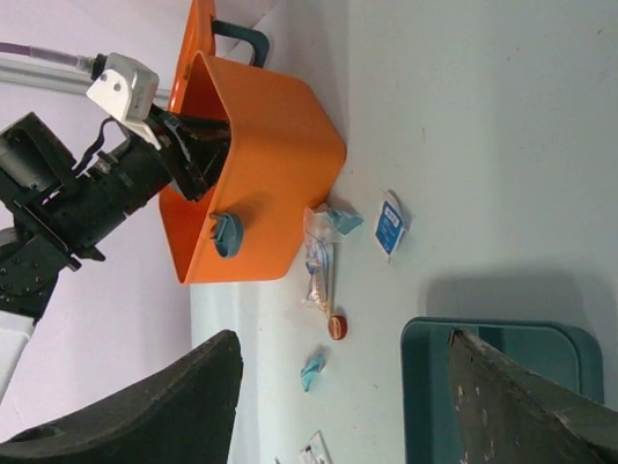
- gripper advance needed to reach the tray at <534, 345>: 9.5 cm
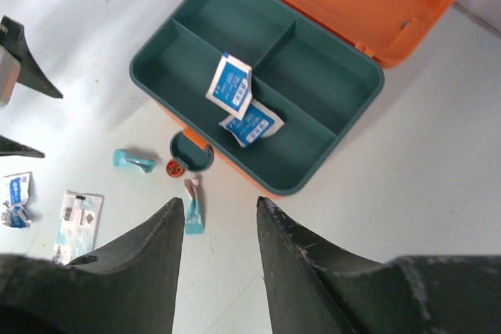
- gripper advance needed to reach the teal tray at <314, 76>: 18.4 cm
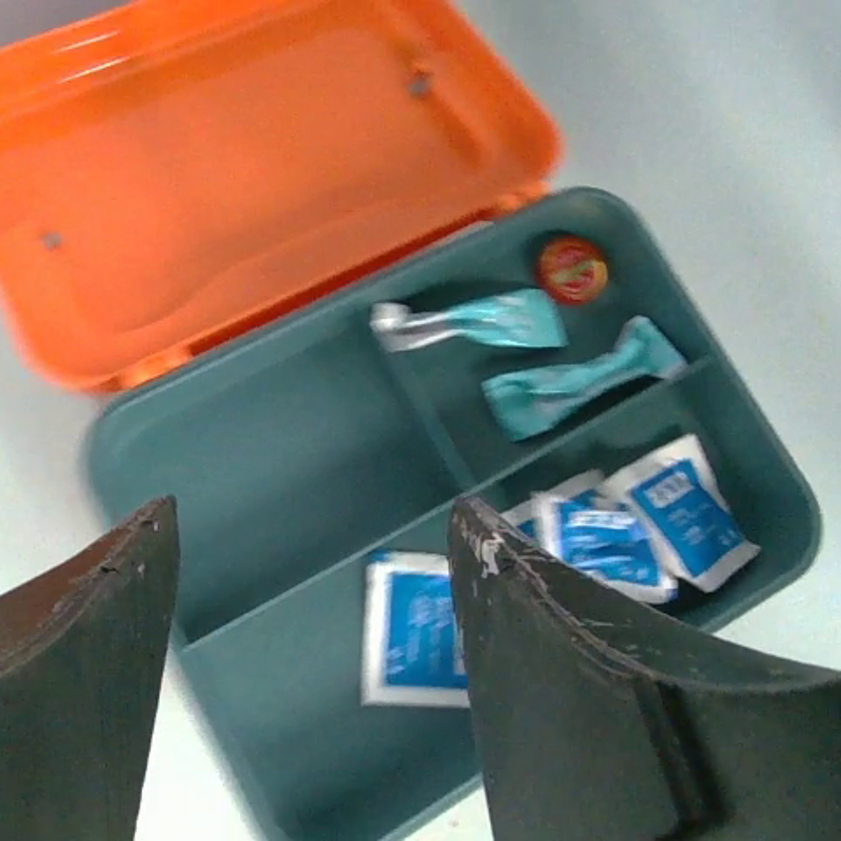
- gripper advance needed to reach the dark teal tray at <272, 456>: 7.9 cm
